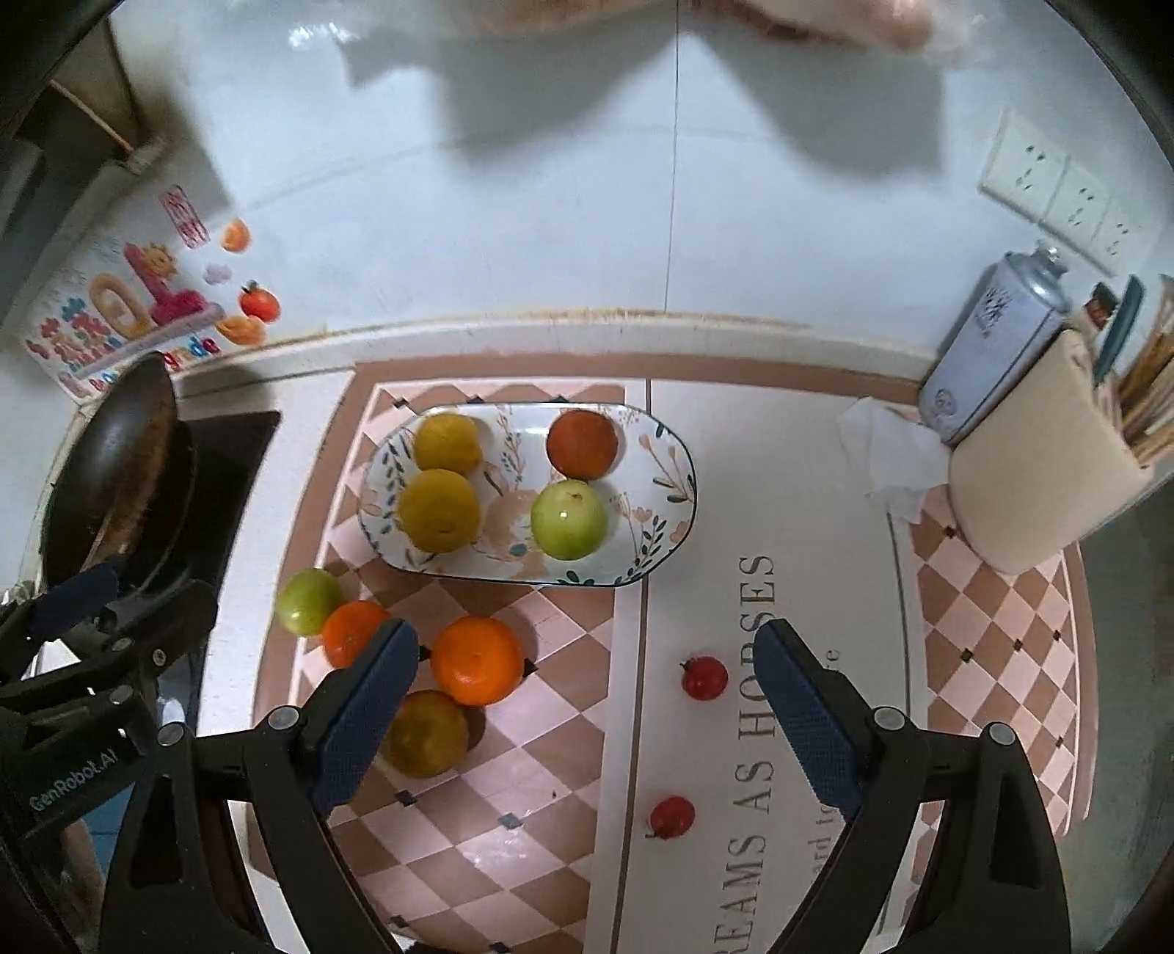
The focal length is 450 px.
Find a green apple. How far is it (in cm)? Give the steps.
Position in the image: (569, 518)
Edges: (555, 482), (581, 557)
Size in pixels = √((581 - 555)² + (557 - 482)²) = 79 px
Real size ≈ 5.4 cm
Depth = focal length × real size / size in pixels = 450 × 5.4 / 79 = 30.8 cm
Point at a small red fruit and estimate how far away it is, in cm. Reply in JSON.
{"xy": [706, 677], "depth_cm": 27.8}
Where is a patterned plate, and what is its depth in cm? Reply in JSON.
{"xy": [650, 485], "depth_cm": 35.8}
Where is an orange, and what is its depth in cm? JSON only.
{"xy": [478, 664], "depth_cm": 26.7}
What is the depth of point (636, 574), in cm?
31.0
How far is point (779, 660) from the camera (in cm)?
9.3
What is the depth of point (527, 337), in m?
0.42
